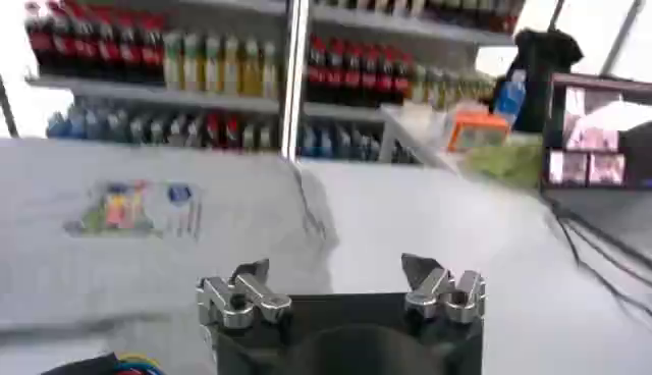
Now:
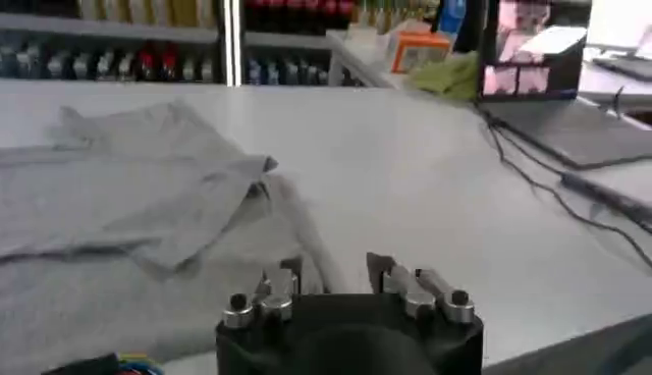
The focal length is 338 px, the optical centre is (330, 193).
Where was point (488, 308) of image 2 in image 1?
out of view
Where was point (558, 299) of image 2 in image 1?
out of view
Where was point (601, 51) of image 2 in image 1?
out of view
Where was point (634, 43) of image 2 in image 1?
out of view
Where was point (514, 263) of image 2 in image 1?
out of view
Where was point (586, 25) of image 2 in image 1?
out of view
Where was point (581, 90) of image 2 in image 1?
out of view
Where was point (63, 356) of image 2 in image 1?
out of view
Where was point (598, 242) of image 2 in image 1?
out of view
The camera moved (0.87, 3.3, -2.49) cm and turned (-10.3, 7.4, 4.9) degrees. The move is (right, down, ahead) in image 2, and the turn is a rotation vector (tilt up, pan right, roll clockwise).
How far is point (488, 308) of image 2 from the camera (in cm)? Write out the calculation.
In image 1: out of view, so can't triangulate
Depth by eye ≈ 30.1 cm
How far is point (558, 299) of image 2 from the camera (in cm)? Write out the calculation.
In image 1: out of view, so can't triangulate
Depth by eye ≈ 32.0 cm
